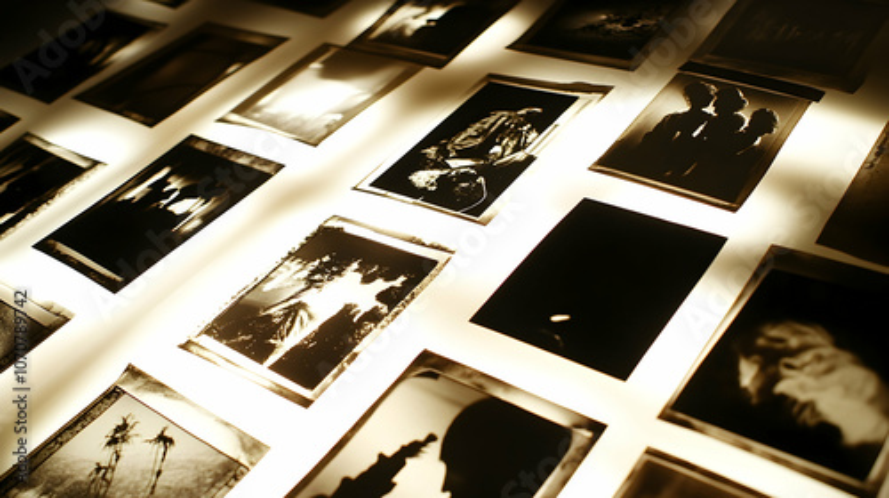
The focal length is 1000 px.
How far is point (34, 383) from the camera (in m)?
0.51
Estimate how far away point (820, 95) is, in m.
0.55
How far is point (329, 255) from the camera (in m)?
0.54
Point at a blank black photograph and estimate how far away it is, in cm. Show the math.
Location: (600, 287)
Edge pixels: (473, 322), (724, 239)
Span in the image = √((724 − 473)² + (322 − 239)²) = 264 px
Actual span ≈ 12.7 cm
Depth = focal length × actual span ÷ span in the image = 1000 × 12.7 ÷ 264 = 48.1 cm
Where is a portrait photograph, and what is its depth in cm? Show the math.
Location: (319, 306)
Edge pixels: (219, 363), (436, 246)
Span in the image = √((436 − 219)² + (363 − 246)²) = 247 px
Actual span ≈ 12.6 cm
Depth = focal length × actual span ÷ span in the image = 1000 × 12.6 ÷ 247 = 51.0 cm
